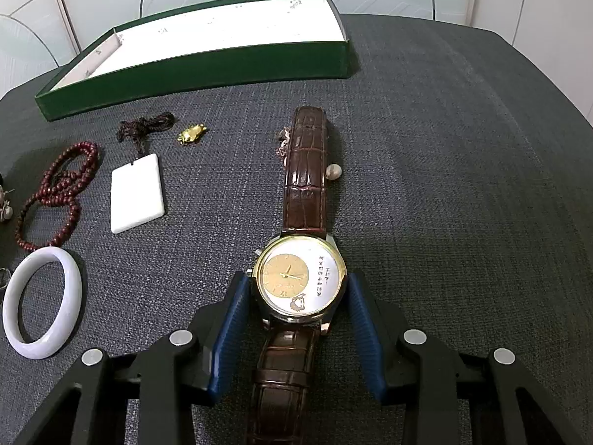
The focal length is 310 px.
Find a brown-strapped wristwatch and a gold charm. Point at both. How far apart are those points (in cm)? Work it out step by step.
Brown-strapped wristwatch: pixel (299, 276), depth ≈ 11.4 cm
Gold charm: pixel (190, 133), depth ≈ 19.5 cm
Difference across the image ≈ 10.7 cm
Depth difference = 19.5 - 11.4 = 8.1 cm
Distance = sqrt(difference across the image^2 + depth difference^2) = sqrt(10.7^2 + 8.1^2) = 13.4 cm
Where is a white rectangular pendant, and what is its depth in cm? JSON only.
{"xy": [136, 192], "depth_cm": 16.4}
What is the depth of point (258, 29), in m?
0.33
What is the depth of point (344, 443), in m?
0.09
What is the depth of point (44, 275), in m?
0.13
